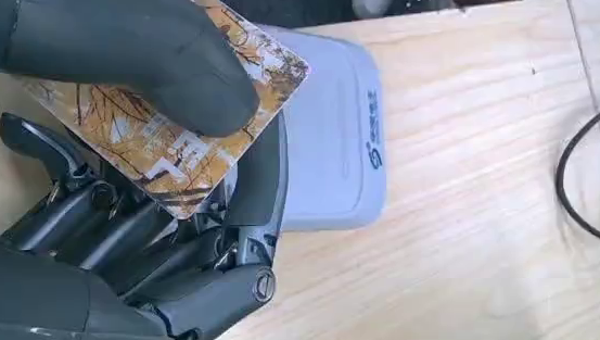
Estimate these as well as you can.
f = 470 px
The depth of the surface at (443,133) is 28 centimeters.
Of the surface at (564,85) and the grey sensor seen at (337,129), the one with the larger depth is the surface at (564,85).
Comparing the surface at (539,303) with the surface at (14,155), the nearer to the camera is the surface at (14,155).
For the surface at (315,174) versus the surface at (485,105), closer to the camera is the surface at (315,174).
The 3D distance between the grey sensor seen at (337,129) and the surface at (485,105) comes to 14 centimeters.
The estimated distance from the surface at (14,155) to the surface at (539,303) is 32 centimeters.
From the viewpoint of this photo, the surface at (373,250) is 25 centimeters away.
The distance of the surface at (373,250) from the surface at (315,174) is about 7 centimeters.
